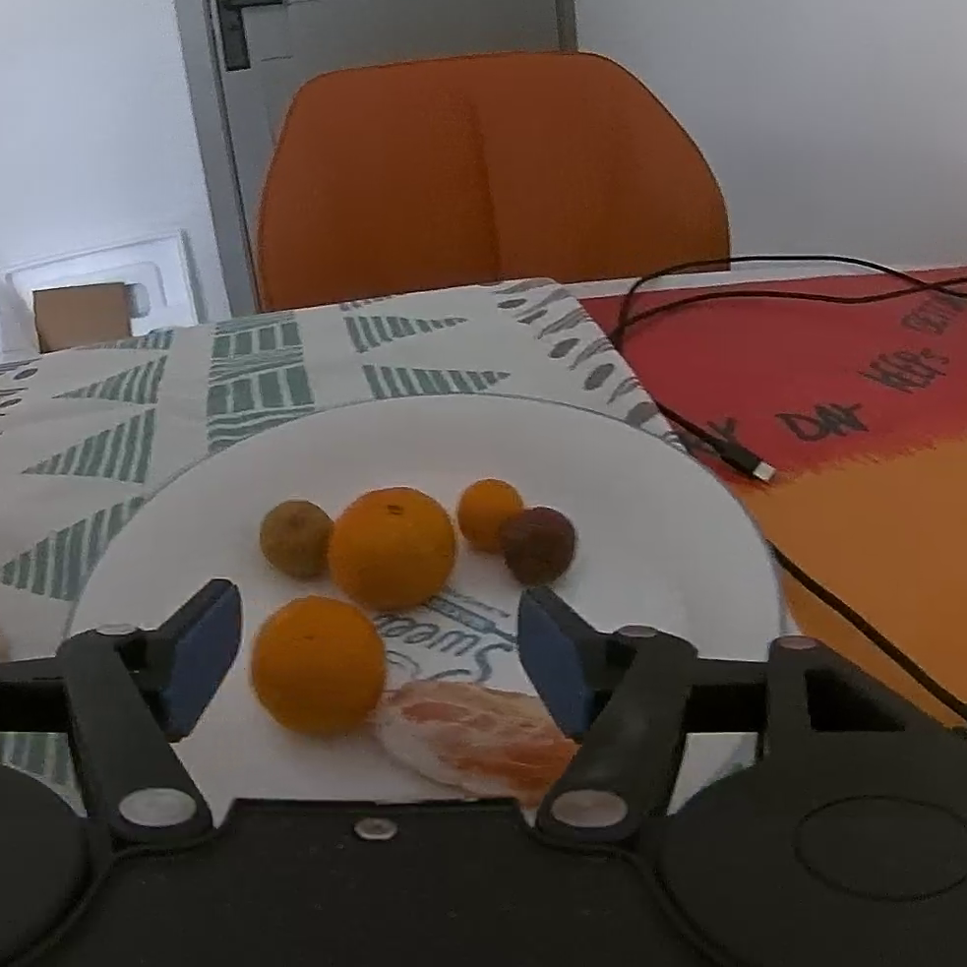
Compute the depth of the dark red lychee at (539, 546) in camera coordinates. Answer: 22.6 centimetres
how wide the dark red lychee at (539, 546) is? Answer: 2.5 centimetres
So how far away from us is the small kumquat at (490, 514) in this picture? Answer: 24.4 centimetres
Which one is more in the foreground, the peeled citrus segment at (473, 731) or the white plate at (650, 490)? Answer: The peeled citrus segment
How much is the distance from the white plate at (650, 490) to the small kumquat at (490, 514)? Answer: 5.5 centimetres
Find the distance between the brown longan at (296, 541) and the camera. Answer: 24.3 centimetres
